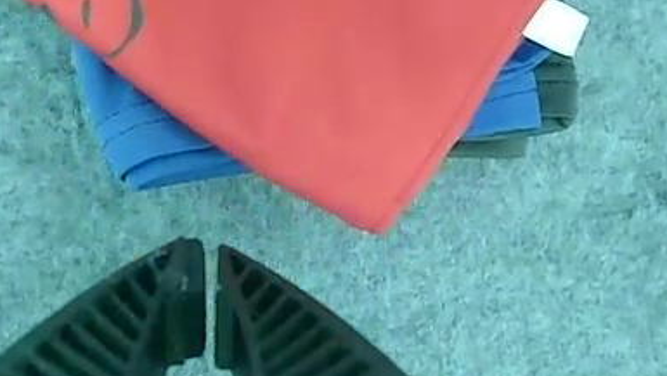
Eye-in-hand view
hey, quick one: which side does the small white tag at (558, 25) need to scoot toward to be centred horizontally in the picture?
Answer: left
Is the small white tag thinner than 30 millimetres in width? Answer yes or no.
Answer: Yes.
